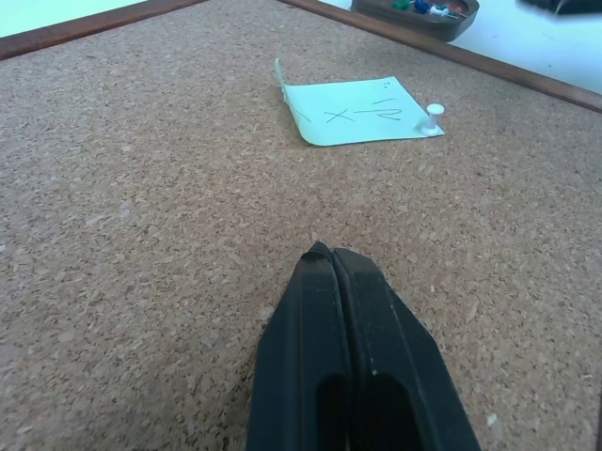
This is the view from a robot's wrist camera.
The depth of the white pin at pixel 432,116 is 158 millimeters.
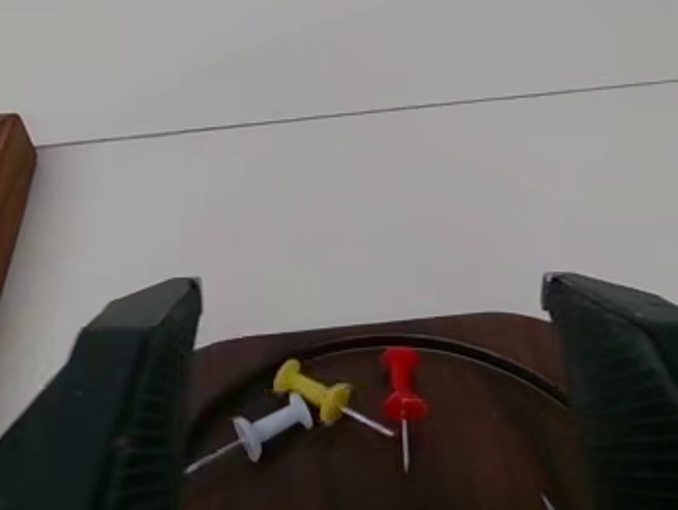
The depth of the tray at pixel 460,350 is 150 millimeters.
